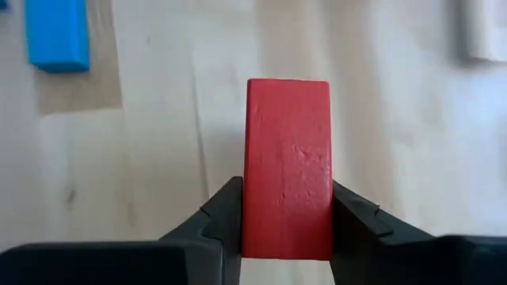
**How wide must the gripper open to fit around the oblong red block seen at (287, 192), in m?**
0.028 m

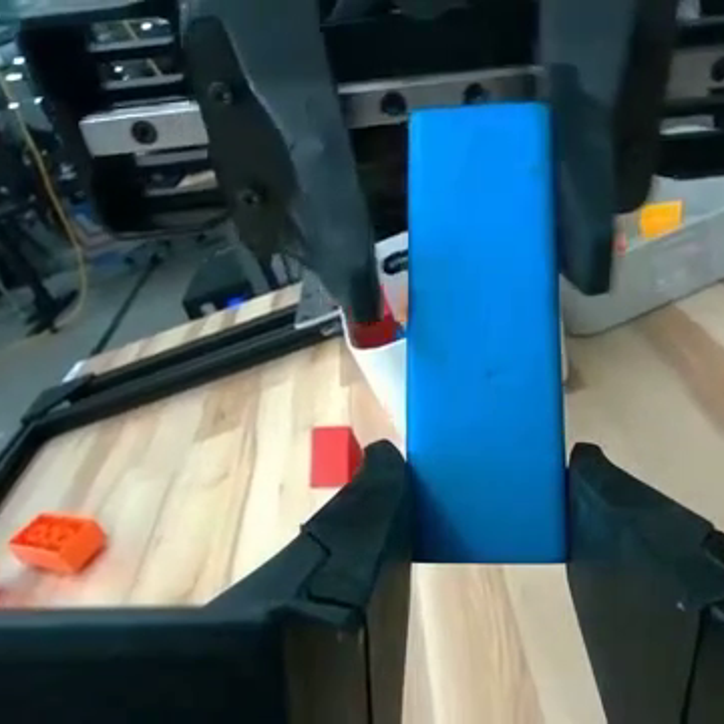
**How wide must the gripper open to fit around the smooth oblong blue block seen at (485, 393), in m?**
0.024 m

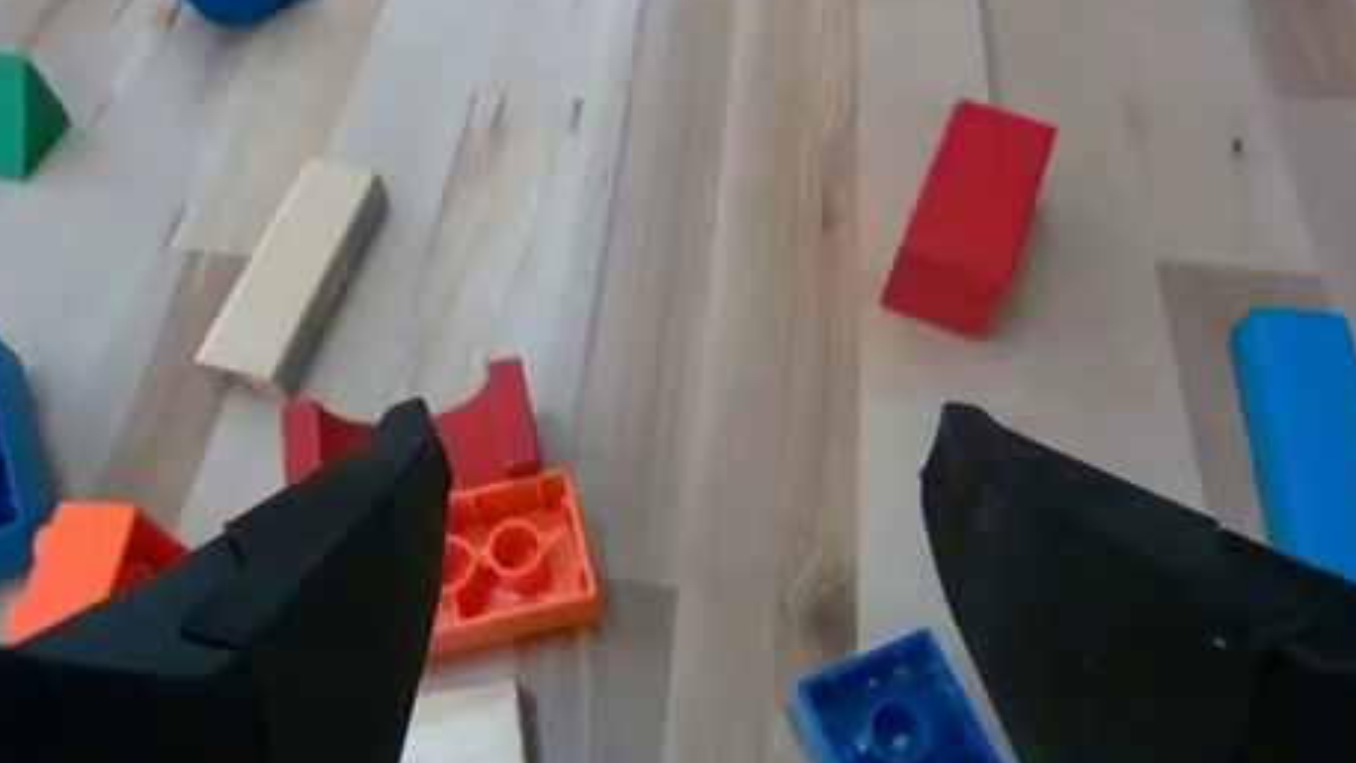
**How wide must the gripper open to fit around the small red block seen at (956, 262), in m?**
0.029 m

